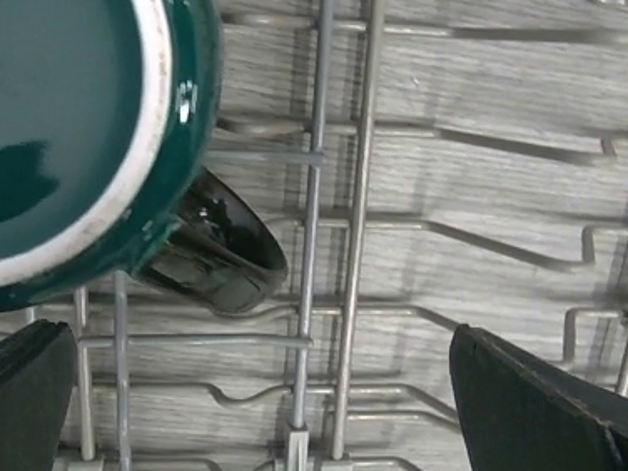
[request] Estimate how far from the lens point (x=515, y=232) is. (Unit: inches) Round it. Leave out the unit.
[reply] 9
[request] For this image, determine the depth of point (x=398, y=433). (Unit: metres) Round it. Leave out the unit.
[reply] 0.23
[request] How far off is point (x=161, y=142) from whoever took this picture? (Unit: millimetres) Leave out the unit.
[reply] 98
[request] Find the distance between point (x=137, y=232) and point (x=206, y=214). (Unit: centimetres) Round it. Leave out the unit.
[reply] 6
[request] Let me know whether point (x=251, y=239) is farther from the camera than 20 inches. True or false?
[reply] False
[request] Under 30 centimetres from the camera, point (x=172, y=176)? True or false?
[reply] True
